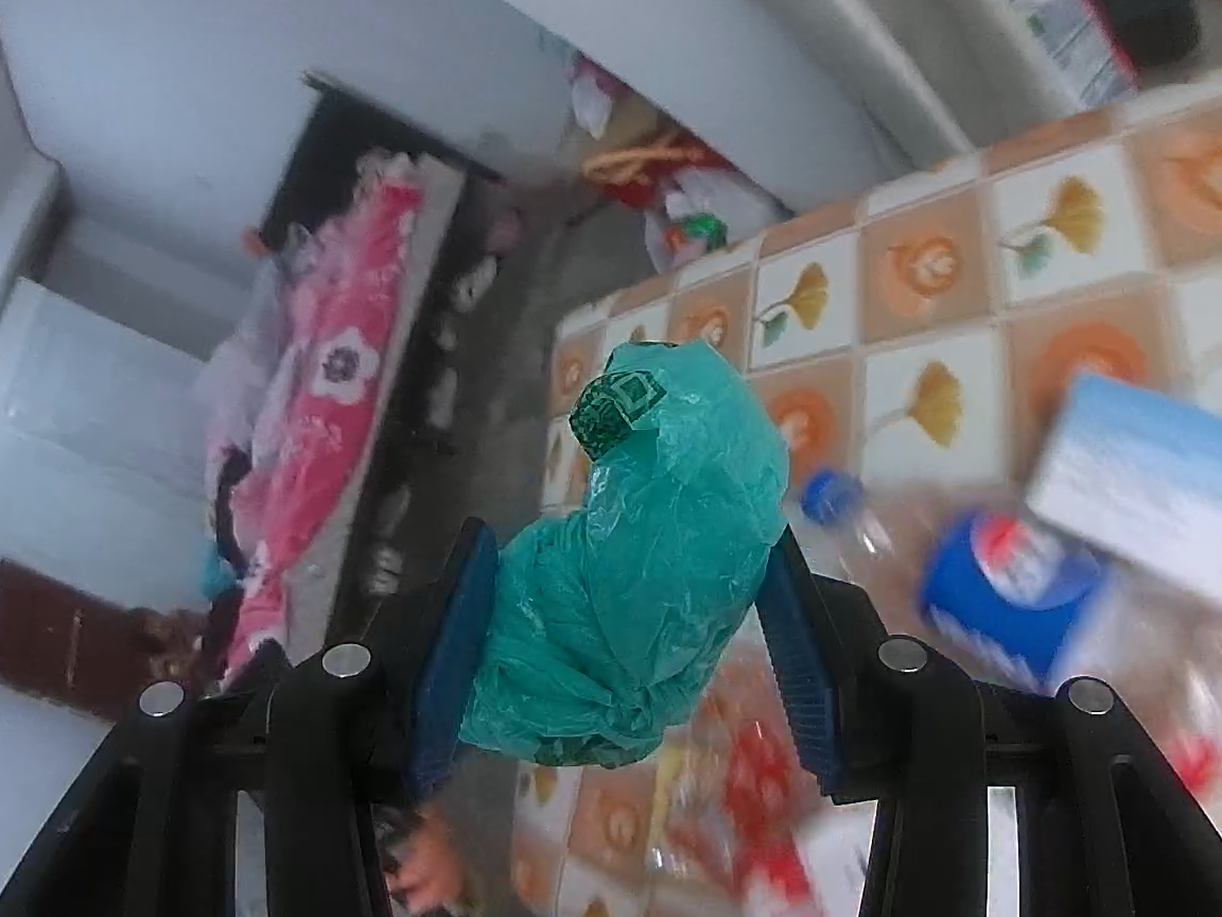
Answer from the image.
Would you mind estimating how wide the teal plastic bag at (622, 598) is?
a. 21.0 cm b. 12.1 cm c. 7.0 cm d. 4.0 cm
d
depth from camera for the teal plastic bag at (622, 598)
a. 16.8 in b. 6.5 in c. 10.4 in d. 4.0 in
d
